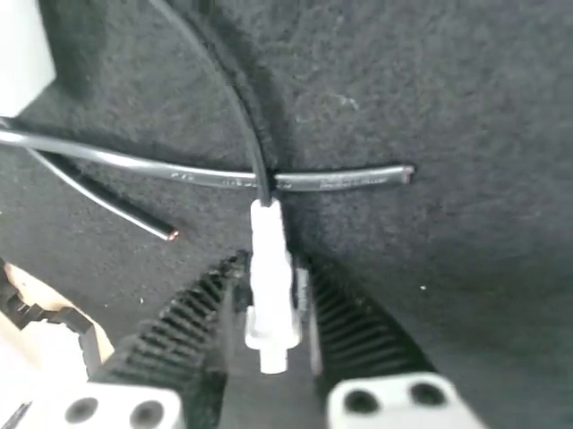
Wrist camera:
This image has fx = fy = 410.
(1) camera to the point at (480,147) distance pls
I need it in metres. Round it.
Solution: 0.08m
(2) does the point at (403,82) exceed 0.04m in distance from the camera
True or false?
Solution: true
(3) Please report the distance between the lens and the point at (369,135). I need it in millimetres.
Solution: 90mm
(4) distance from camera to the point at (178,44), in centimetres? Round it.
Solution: 9cm
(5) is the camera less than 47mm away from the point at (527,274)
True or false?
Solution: false
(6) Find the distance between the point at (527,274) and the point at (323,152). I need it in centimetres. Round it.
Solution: 6cm
